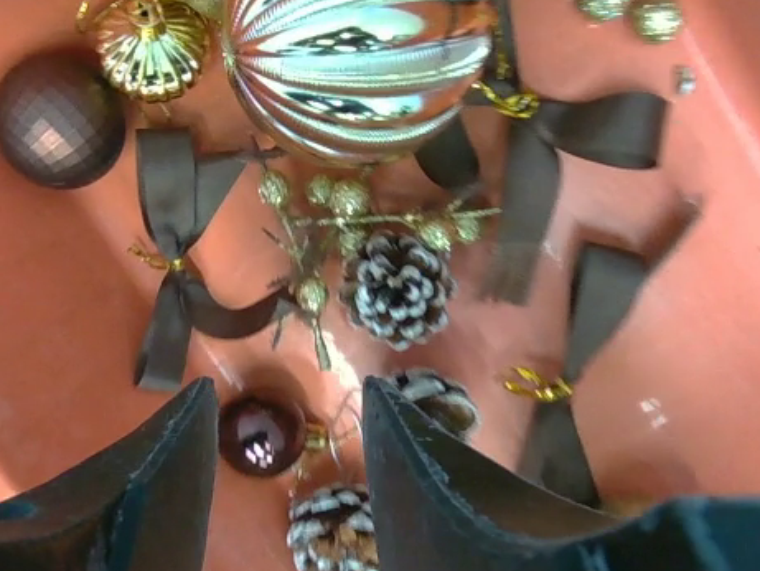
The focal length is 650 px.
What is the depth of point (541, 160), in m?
0.21
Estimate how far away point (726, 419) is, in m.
0.24
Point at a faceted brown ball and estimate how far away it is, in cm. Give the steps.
Position in the image: (56, 116)
Endpoints: (5, 158), (109, 85)
Size in the image = sqrt((109 - 5)^2 + (158 - 85)^2) = 127 px
Real size: about 4.5 cm
Distance from the camera = focal length * real size / size in the image = 650 * 4.5 / 127 = 23.0 cm
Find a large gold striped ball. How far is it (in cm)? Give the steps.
Position in the image: (356, 25)
Endpoints: (223, 37), (490, 37)
Size in the image = 490 - 223 = 267 px
Real size: about 7.2 cm
Distance from the camera = focal length * real size / size in the image = 650 * 7.2 / 267 = 17.5 cm
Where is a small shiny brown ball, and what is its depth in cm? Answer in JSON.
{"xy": [261, 431], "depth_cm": 25.2}
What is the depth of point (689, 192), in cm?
21.8
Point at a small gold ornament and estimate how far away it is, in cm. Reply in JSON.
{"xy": [152, 45], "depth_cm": 21.9}
